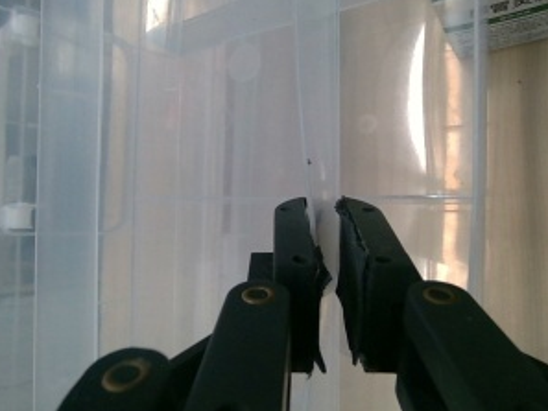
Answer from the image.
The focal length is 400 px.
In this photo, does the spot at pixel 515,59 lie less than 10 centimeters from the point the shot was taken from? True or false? False
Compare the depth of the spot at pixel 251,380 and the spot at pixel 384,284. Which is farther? The spot at pixel 384,284
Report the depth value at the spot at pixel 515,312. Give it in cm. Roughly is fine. About 24 centimeters
